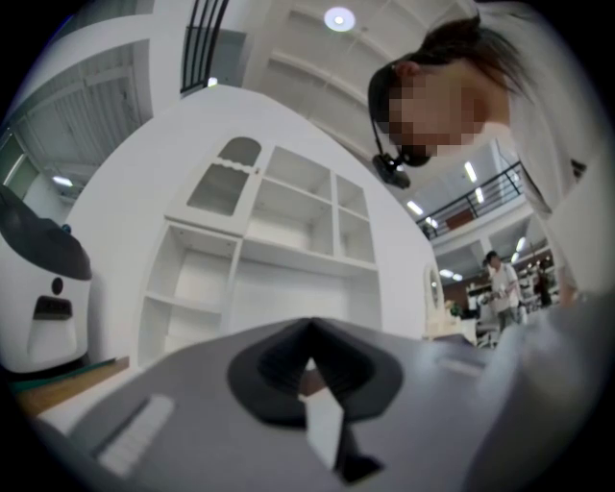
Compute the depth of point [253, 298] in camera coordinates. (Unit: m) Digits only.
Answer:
0.645
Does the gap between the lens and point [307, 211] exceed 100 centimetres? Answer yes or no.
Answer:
No
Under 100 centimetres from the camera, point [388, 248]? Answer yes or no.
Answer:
No
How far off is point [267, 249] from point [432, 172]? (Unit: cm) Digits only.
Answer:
676.1
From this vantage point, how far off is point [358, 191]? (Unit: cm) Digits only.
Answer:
102.2
